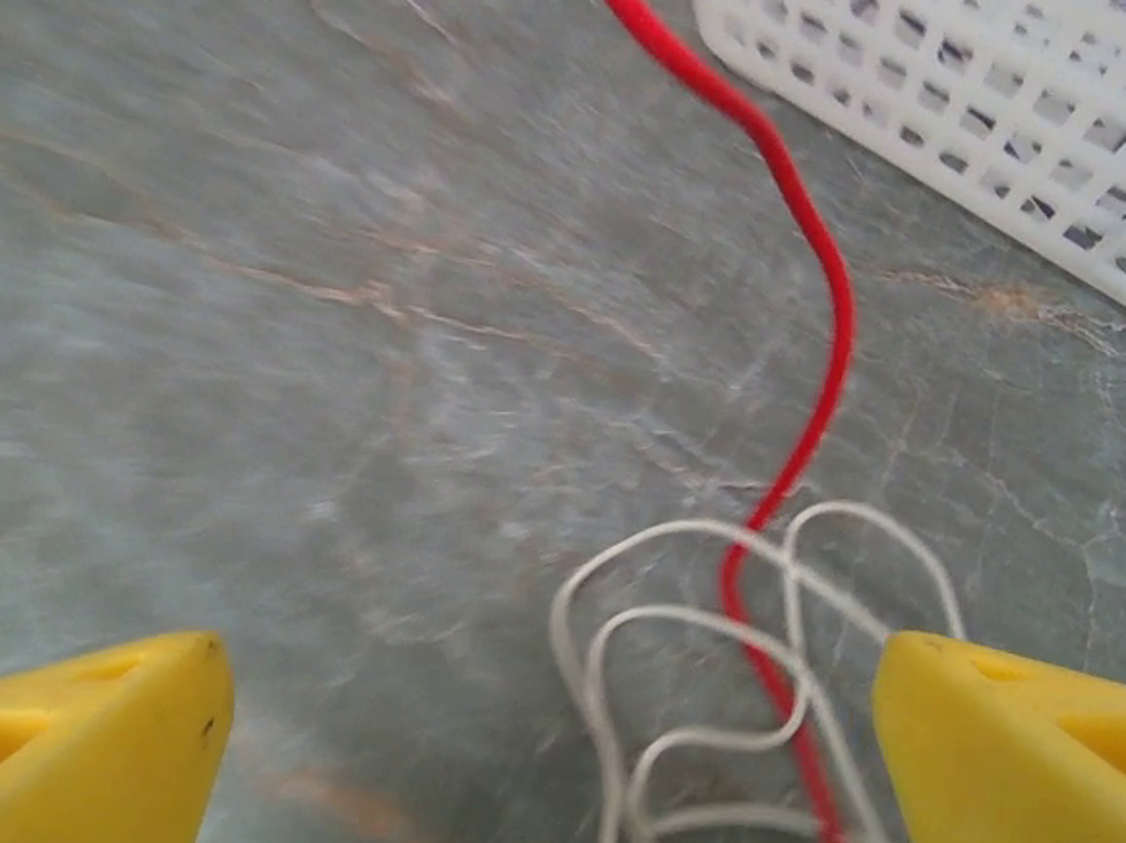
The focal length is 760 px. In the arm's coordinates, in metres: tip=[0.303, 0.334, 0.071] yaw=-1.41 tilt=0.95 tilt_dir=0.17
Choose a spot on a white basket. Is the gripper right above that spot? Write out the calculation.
White basket: at (993, 60)
Where the gripper would land: (555, 710)
Gap right in the image ≈ 0.083 m
Gap up in the image ≈ 0.108 m
Image right, in the arm's axes = (cos(yaw), sin(yaw)) = (cos(-1.41), sin(-1.41)) = (0.160, -0.987)
Image up, in the arm's axes = (-sin(yaw), cos(yaw)) = (0.987, 0.160)
Move = gap right × image right + gap up × image up = 0.083 × (0.160, -0.987) + 0.108 × (0.987, 0.160) = (0.120, -0.065) m
Goal = tip + move = (0.303, 0.334) + (0.120, -0.065) = (0.423, 0.269) m
Distance to move = √(0.120² + (-0.065)²) = 0.136 m
Lined up (within 0.02 m)? 0.136 ≥ 0.02, so no
